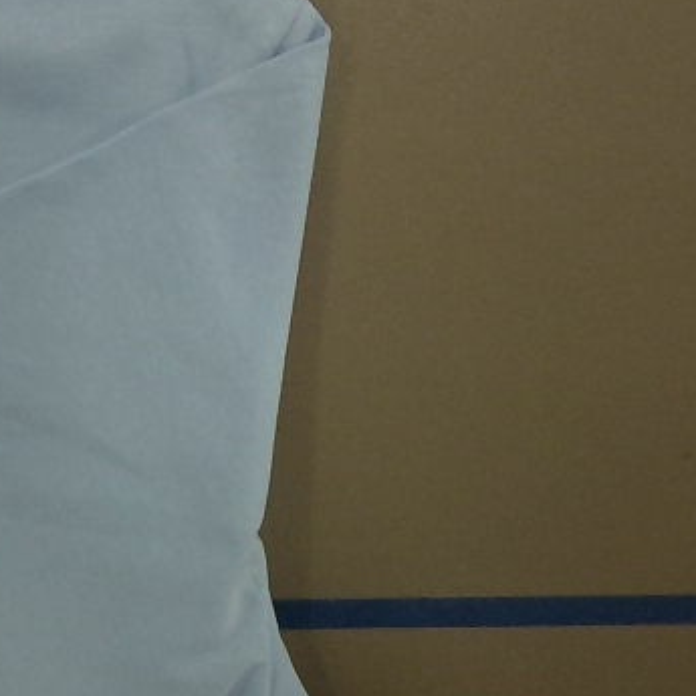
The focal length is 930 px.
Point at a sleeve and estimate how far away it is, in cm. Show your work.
Position in the image: (31, 378)
Endpoints: (40, 171), (278, 688)
Apparent size = √((278 − 40)² + (688 − 171)²) = 569 px
Physical size ≈ 18.3 cm
Distance from the camera = focal length × physical size ÷ apparent size = 930 × 18.3 ÷ 569 = 29.9 cm
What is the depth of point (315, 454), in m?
0.31
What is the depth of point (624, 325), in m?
0.32
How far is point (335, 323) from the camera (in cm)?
31.0
